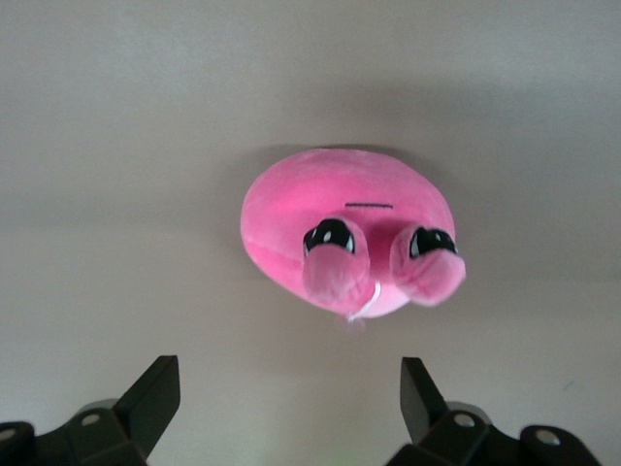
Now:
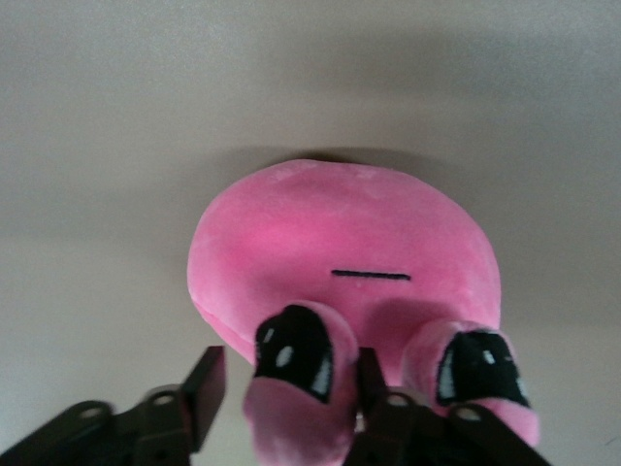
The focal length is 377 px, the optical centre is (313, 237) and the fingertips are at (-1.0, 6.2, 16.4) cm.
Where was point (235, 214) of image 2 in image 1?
[279, 179]
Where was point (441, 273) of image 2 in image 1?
[411, 205]
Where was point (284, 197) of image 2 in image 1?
[311, 166]
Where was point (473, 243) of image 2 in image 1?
[432, 193]
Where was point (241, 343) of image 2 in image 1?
[286, 262]
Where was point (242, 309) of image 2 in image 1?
[288, 235]
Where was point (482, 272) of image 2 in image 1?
[438, 210]
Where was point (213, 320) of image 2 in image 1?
[264, 253]
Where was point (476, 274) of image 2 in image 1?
[434, 210]
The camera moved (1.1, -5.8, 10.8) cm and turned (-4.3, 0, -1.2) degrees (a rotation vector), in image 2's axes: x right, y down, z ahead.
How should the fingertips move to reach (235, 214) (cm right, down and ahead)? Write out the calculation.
Same point in image 1: (279, 179)
Lens distortion: small
Corrected for the turn = (279, 179) rotated by (4.3, 0, 1.2) degrees = (280, 149)
Shift in y = 149 - 214 = -65 px
Pixels from centre = 149 - 237 = -88 px
Depth = (focal length * move down - pixels from centre * move ahead) / shift = (377 * (-5.8) - (-88) * 10.8) / (-65) = (-2186.6 - (-950.4)) / (-65) = -1236.2 / (-65) = 19.0 cm
Right of the camera = (x - centre x) * depth / focal length = (235 - 313) * 19.0 / 377 = -3.9 cm
Down from the camera = (y - centre y) * depth / focal length = (214 - 237) * 19.0 / 377 = -1.2 cm
Offset = (right, down, depth) - fingertips = (-3.9, -1.2, 19.0) - (-1.0, 6.2, 16.4) = (-2.9, -7.4, 2.6) cm
Would closing now pinch that exact spot? no
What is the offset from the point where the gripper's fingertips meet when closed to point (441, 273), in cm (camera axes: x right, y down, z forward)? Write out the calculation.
Same point in image 1: (411, 205)
Lens distortion: small
Corrected for the turn = (411, 205) rotated by (4.3, 0, 1.2) degrees = (413, 178)
Shift in y = 178 - 273 = -95 px
Pixels from centre = 178 - 237 = -59 px
Depth = (focal length * move down - pixels from centre * move ahead) / shift = (377 * (-5.8) - (-59) * 10.8) / (-95) = (-2186.6 - (-637.2)) / (-95) = -1549.4 / (-95) = 16.3 cm
Right of the camera = (x - centre x) * depth / focal length = (441 - 313) * 16.3 / 377 = 5.5 cm
Down from the camera = (y - centre y) * depth / focal length = (273 - 237) * 16.3 / 377 = 1.6 cm
Offset = (right, down, depth) - fingertips = (5.5, 1.6, 16.3) - (-1.0, 6.2, 16.4) = (6.5, -4.6, -0.1) cm
Would closing now pinch that exact spot? no
